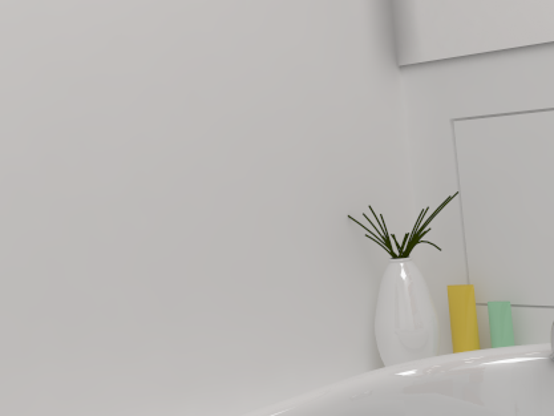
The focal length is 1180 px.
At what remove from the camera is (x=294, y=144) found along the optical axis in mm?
1983

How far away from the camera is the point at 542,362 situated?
1.82 meters

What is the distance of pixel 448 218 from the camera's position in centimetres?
213

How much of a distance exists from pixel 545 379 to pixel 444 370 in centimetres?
15

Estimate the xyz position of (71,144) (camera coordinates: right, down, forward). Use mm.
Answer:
(-295, -91, 1684)

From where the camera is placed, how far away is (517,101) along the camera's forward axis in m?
1.99

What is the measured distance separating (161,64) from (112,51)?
91 millimetres

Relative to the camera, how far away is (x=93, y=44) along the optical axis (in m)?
1.71

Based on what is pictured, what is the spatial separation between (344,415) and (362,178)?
0.53m

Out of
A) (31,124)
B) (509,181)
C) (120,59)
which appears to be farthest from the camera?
(509,181)

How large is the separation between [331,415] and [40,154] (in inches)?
21.8

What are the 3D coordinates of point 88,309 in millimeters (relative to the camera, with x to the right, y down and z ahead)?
(-272, 146, 1696)

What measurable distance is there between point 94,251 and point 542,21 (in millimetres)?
820

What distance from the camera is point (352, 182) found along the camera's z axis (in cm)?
208

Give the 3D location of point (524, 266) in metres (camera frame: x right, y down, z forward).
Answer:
(0.42, 0.10, 2.02)

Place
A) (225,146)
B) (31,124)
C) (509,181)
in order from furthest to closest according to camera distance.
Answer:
(509,181) > (225,146) > (31,124)

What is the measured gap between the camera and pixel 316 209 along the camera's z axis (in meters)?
2.01

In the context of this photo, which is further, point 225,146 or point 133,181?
point 225,146

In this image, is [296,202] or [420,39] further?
[420,39]

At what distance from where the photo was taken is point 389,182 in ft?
7.03

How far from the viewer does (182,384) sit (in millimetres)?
1807

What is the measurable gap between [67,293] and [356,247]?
0.60 m
